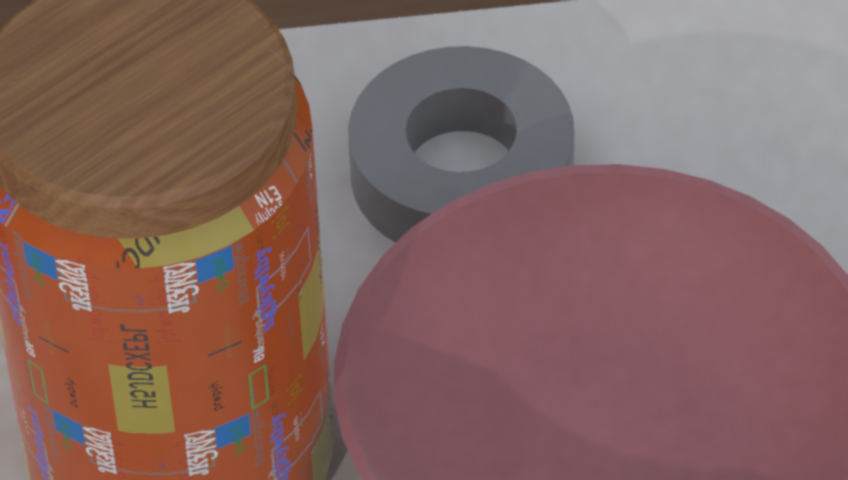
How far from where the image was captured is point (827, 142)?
3.347ft

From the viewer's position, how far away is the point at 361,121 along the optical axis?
1.004 m

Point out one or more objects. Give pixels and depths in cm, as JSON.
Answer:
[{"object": "jar", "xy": [160, 244], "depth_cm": 82.5}]

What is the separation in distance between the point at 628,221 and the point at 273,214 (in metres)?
0.167

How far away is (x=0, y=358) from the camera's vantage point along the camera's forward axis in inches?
38.43

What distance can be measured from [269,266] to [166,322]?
0.094 feet

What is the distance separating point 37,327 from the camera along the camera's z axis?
0.858 meters

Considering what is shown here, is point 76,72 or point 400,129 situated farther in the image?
point 400,129

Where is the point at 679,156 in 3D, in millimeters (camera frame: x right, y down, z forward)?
(75, -24, 1018)

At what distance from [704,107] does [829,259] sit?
0.098m

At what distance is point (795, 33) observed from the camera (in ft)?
3.438

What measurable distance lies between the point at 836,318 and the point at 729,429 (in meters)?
0.042

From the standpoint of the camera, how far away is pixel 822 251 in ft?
3.111

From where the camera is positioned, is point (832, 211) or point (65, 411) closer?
point (65, 411)

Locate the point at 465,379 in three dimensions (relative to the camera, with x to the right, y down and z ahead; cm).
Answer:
(1.1, 3.8, 96.0)

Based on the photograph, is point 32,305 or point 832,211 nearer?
point 32,305

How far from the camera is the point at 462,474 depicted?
94.2 cm

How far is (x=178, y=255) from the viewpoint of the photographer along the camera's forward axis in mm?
825
